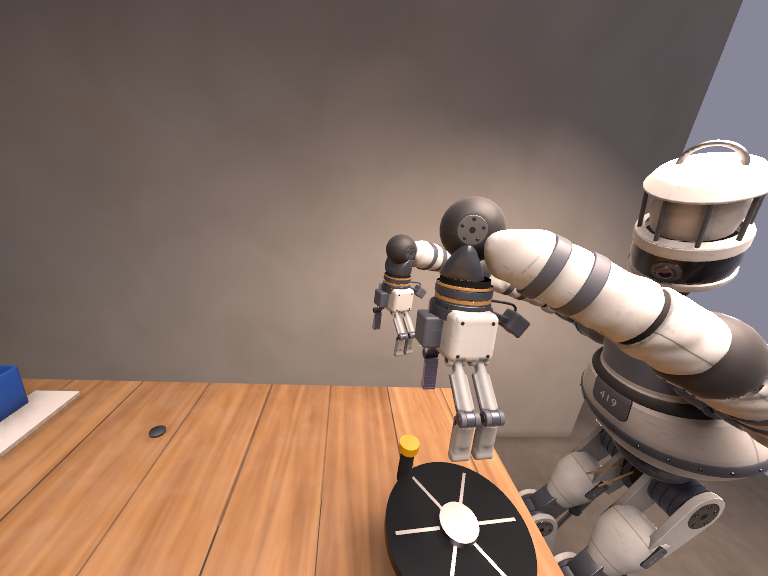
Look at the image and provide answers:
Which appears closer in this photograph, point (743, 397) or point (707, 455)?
point (743, 397)

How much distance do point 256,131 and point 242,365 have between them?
974 millimetres

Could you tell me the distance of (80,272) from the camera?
1150 mm

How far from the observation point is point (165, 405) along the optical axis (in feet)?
2.029

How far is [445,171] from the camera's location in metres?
1.177

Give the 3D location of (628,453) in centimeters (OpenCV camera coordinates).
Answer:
(59.1, 40.0, 72.2)

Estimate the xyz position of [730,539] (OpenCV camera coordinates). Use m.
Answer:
(1.486, 1.079, 1.281)

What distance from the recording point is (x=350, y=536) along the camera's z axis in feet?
1.405

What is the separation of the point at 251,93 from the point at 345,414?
3.530 feet

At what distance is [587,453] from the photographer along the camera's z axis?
0.857 metres

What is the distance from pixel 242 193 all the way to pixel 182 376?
34.23 inches

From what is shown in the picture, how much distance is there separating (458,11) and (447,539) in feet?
4.615

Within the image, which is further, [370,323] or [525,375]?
[525,375]

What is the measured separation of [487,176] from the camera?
120.1 cm

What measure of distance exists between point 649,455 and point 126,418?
3.377 ft

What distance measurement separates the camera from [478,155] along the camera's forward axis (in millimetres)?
1171

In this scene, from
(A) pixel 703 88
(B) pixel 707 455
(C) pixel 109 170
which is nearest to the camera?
(B) pixel 707 455

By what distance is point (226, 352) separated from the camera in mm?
1328

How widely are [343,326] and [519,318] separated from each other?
106.9 centimetres

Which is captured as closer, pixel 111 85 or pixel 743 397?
pixel 743 397

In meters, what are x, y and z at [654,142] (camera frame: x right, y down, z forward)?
(1.115, -0.600, 1.231)

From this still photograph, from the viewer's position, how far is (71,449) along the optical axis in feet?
1.656

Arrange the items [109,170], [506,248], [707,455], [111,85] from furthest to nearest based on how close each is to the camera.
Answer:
[109,170] → [111,85] → [707,455] → [506,248]
